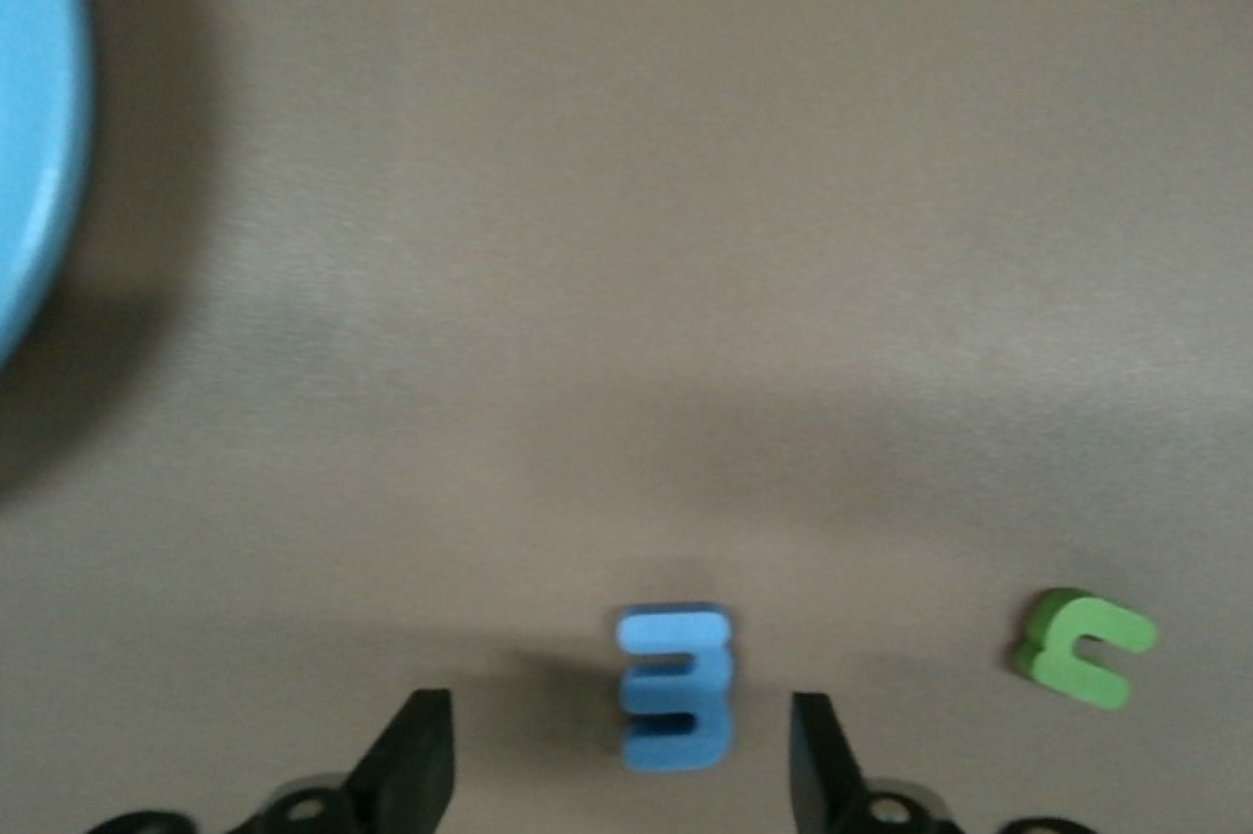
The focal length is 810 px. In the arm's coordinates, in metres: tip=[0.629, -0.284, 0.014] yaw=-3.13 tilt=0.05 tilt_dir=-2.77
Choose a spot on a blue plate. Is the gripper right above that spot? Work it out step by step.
Blue plate: at (44, 7)
Spot straight below the gripper: (620, 720)
Error right in the picture ≈ -0.096 m
Error up in the picture ≈ 0.142 m
Picture right, in the arm's axes = (cos(yaw), sin(yaw)) = (cos(-3.13), sin(-3.13)) = (-1.000, -0.012)
Picture up, in the arm's axes = (-sin(yaw), cos(yaw)) = (0.012, -1.000)
Move = error right × picture right + error up × picture up = -0.096 × (-1.000, -0.012) + 0.142 × (0.012, -1.000) = (0.098, -0.141) m
Goal = tip + move = (0.629, -0.284) + (0.098, -0.141) = (0.727, -0.425) m
Length of the move = √(0.098² + (-0.141)²) = 0.172 m
Lined up (within 0.02 m)? 0.172 ≥ 0.02, so no
